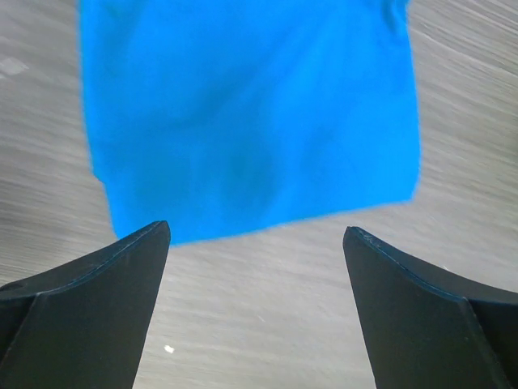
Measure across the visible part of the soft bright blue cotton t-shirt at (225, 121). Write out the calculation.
Actual span: about 23.8 cm
Edges: (86, 121), (417, 121)
Span in the image = 417 - 86 = 331 px
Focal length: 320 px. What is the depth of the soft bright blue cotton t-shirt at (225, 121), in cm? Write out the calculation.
Depth = focal length * actual span / span in the image = 320 * 23.8 / 331 = 23.0 cm
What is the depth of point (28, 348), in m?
0.062
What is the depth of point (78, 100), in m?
0.220
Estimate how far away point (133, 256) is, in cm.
10.9
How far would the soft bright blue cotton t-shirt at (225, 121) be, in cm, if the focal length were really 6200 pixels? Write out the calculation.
Depth = focal length * actual span / span in the image = 6200 * 23.8 / 331 = 445.8 cm
